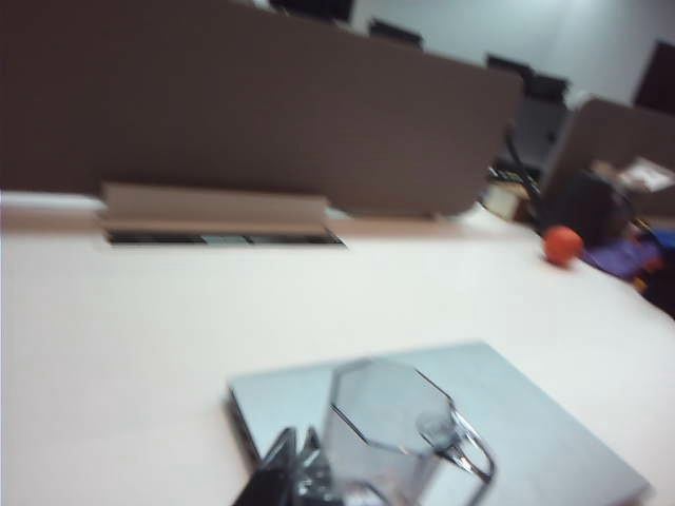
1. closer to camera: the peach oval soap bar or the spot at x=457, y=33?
no peach oval soap bar visible
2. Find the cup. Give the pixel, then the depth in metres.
x=386, y=423, 0.281 m
